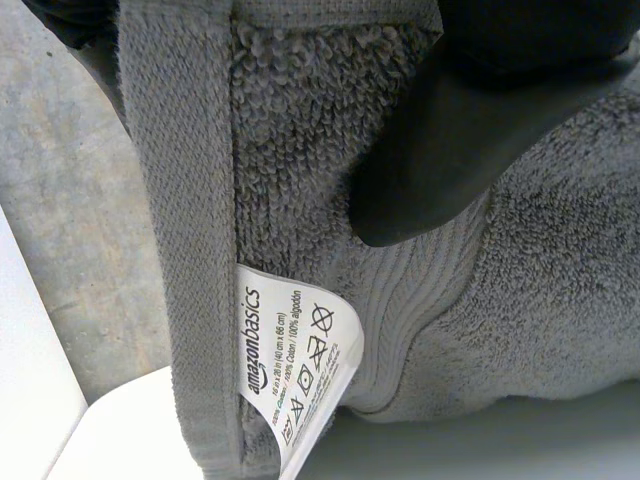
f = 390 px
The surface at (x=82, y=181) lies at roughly 54.4 cm from the camera.
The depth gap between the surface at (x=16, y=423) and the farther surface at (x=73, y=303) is 17.2 cm.
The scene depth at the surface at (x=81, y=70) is 53.5 cm.
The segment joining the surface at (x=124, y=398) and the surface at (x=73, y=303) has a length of 15.4 cm.
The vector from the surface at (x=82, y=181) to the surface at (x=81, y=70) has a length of 15.2 cm.
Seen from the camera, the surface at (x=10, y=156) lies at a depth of 51.7 cm.
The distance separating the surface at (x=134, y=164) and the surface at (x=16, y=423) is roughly 34.5 cm.
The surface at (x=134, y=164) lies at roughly 56.4 cm from the camera.
